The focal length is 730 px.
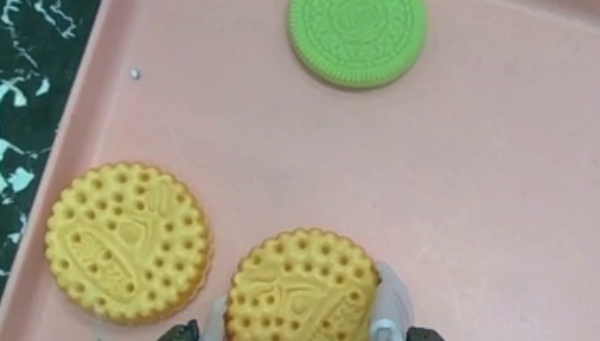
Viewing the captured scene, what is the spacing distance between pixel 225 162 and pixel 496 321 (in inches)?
3.89

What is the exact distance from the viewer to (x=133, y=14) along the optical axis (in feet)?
0.801

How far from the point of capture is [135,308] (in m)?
0.213

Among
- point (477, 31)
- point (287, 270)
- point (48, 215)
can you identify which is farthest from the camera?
point (477, 31)

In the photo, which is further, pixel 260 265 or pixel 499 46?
pixel 499 46

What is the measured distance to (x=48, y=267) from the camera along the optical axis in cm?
22.5

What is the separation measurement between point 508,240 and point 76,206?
0.133 meters

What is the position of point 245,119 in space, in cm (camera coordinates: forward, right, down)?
(23.8, -1.7, -1.6)

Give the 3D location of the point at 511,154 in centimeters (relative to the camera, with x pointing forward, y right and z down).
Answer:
(23.6, 6.9, -0.5)

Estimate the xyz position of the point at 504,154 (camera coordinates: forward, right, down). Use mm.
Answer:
(236, 66, -5)

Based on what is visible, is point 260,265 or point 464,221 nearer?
point 260,265

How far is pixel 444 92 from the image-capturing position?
0.240 m

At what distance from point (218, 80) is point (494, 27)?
92 millimetres

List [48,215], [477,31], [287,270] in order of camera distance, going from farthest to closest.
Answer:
[477,31] → [48,215] → [287,270]

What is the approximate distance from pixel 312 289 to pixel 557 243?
0.084 meters

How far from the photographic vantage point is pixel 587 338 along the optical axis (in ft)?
0.727

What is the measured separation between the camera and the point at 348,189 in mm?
232

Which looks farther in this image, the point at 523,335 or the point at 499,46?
the point at 499,46

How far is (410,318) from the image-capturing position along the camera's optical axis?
0.723ft

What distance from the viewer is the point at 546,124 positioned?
9.37 inches

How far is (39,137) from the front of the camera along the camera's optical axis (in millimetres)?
240

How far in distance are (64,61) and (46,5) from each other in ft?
0.066

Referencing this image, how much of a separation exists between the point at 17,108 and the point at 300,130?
0.298ft
